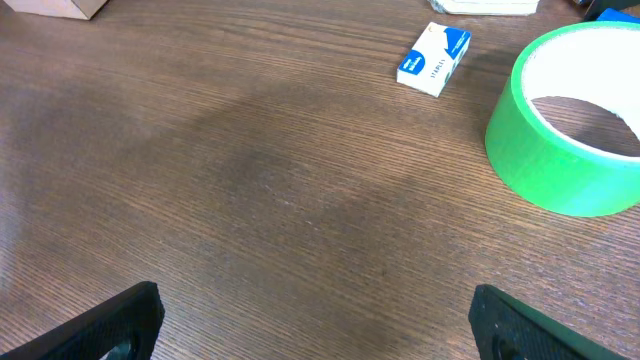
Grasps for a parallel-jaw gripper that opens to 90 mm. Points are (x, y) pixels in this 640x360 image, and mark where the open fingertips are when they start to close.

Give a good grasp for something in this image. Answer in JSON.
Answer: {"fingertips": [[400, 52], [470, 75]]}

